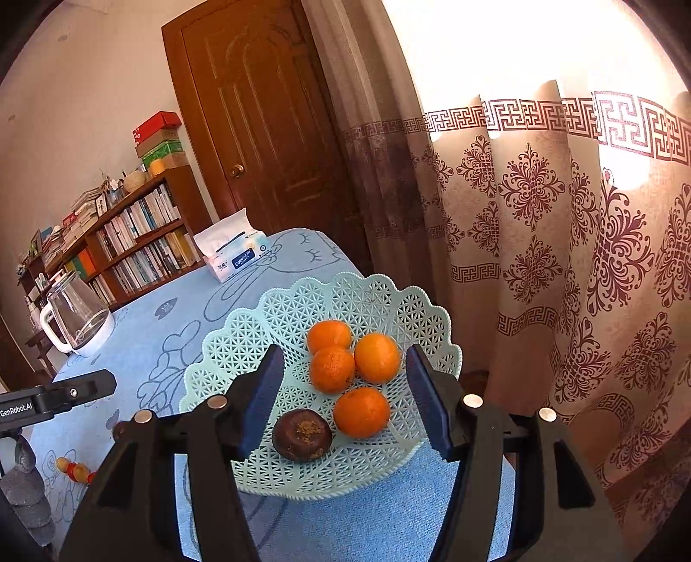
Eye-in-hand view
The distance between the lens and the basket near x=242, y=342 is 25 cm.
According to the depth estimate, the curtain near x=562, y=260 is 37 cm from the camera.
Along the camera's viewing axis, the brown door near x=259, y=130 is 116 cm out.
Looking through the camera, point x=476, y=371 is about 81 cm away.
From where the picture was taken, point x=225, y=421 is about 7 cm away.
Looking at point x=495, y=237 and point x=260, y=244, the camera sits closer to point x=260, y=244.
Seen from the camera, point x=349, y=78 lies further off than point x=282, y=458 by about 58 cm.
